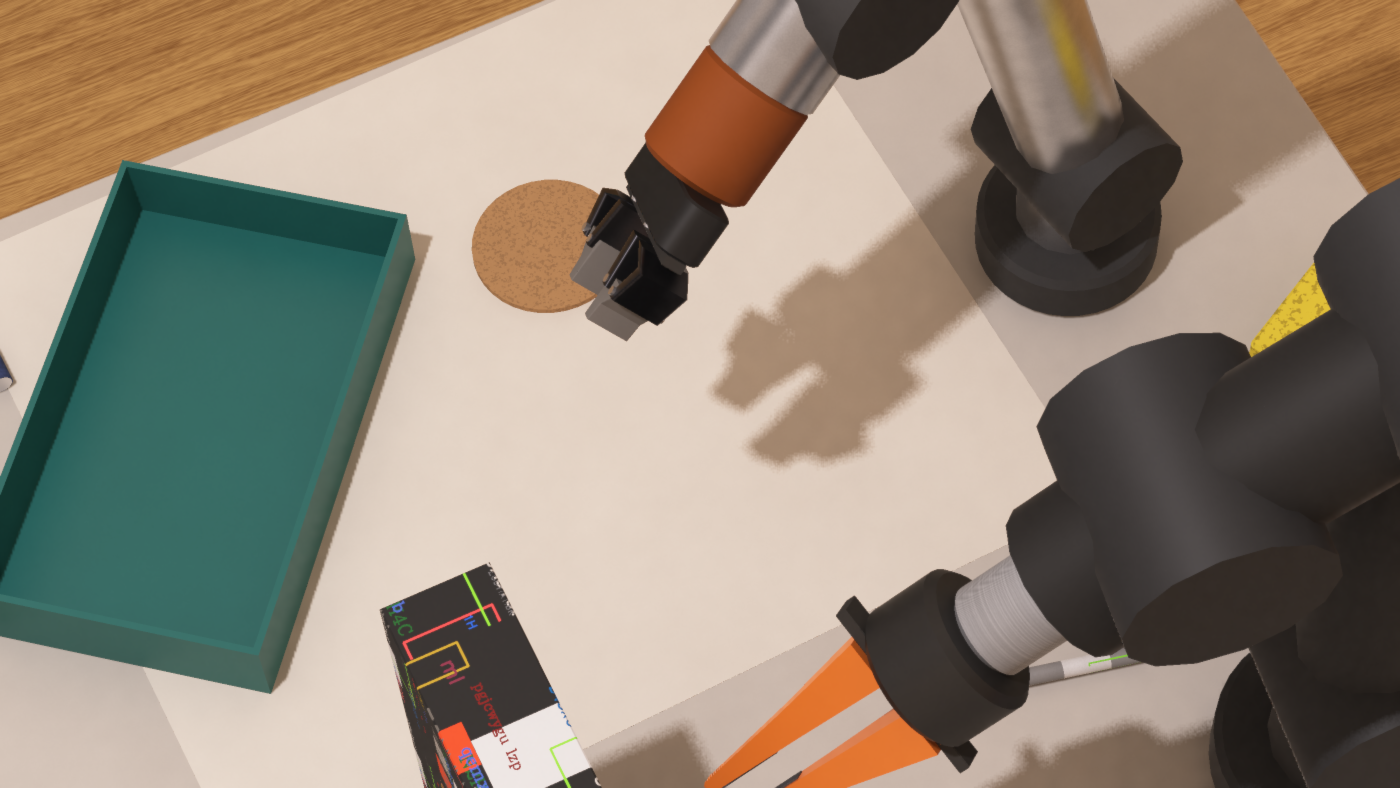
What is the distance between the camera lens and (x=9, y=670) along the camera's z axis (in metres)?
1.872

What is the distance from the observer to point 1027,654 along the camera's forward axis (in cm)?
153.9

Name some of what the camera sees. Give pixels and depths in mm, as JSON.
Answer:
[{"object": "coaster", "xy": [534, 245], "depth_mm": 1989}]

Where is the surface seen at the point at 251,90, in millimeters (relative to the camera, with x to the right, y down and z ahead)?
(-407, -275, 3184)

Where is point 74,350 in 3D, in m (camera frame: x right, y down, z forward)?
(-0.347, -0.024, 1.945)

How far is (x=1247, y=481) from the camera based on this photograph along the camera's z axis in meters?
1.458

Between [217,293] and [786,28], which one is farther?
[217,293]

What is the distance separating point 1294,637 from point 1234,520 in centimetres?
25.9

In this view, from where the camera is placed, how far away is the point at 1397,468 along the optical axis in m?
1.447

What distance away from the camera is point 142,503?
75.44 inches

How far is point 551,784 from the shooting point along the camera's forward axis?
151.7 cm

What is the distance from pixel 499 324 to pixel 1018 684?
510mm

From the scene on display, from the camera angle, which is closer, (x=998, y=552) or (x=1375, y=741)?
(x=1375, y=741)

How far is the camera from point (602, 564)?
1892mm

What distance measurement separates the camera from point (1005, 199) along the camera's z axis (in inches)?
77.10

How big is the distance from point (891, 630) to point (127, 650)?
49.5 cm

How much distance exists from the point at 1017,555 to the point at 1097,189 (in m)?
0.388

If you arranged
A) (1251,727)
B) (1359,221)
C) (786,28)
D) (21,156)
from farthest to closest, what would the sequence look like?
(21,156), (1251,727), (786,28), (1359,221)
